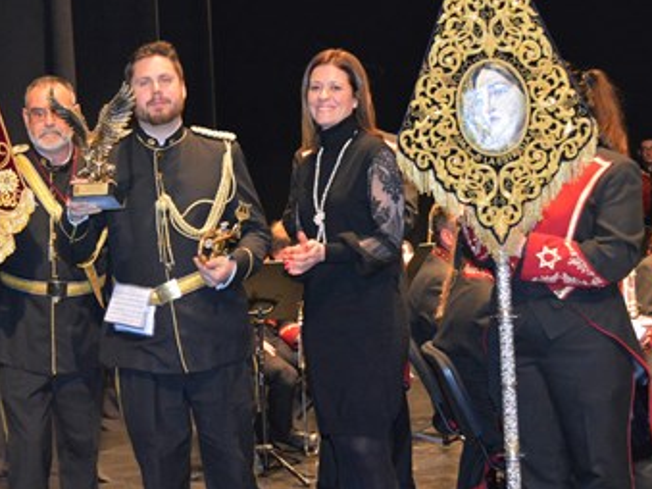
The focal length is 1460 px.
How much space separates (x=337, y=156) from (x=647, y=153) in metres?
10.9

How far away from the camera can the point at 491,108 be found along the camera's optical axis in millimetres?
3877

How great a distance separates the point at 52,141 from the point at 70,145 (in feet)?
0.23

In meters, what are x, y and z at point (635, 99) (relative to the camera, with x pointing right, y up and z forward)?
(3.23, 1.52, 15.40)

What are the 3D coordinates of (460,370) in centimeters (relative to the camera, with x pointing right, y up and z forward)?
(50, -47, 549)

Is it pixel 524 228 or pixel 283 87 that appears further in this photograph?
pixel 283 87

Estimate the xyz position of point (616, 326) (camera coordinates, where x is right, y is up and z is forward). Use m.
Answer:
(0.84, -0.24, 4.28)

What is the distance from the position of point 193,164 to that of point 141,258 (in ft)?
1.12

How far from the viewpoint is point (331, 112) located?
4.50 meters

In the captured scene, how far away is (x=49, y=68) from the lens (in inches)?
295

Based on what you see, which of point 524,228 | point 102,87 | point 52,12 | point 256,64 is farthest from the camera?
point 256,64

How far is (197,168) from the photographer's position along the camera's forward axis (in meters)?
4.58

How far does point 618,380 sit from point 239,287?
3.91ft

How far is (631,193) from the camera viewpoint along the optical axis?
4263mm

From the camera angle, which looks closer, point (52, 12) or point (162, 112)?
point (162, 112)

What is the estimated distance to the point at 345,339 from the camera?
4425 millimetres

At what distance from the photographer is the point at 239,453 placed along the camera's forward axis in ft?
15.0

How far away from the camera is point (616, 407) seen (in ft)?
14.1

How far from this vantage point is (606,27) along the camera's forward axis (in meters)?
15.0

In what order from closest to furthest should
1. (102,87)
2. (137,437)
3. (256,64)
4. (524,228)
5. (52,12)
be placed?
(524,228) < (137,437) < (52,12) < (102,87) < (256,64)

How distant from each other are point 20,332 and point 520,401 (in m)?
1.86

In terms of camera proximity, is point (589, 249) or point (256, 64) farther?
point (256, 64)

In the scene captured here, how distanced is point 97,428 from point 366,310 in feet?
4.54
